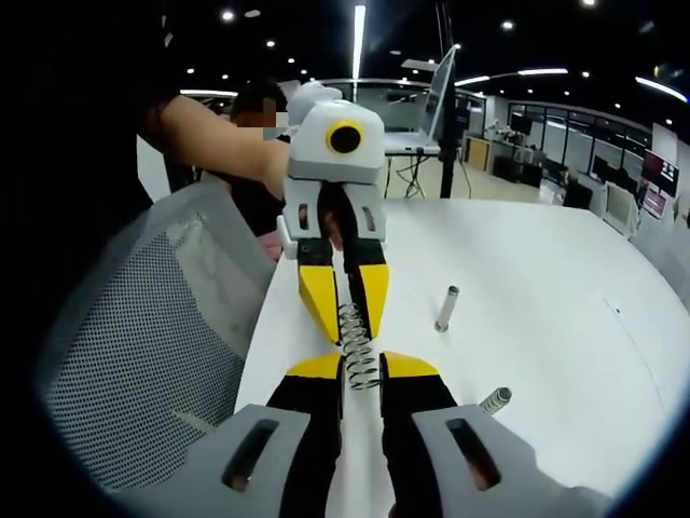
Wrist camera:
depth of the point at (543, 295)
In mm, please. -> 258 mm
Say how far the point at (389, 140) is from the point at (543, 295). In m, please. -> 0.482 m
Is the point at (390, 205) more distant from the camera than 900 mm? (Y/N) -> N
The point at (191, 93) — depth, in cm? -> 327.0 cm
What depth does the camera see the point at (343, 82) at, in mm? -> 4509 mm
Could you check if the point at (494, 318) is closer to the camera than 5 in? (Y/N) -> N
